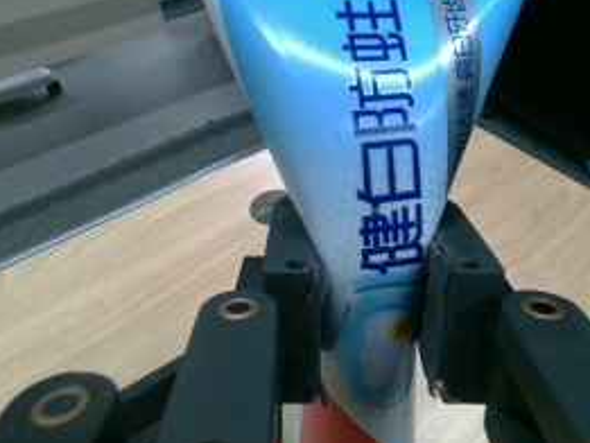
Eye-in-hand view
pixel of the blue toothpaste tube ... (376, 102)
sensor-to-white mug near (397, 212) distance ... Not found.
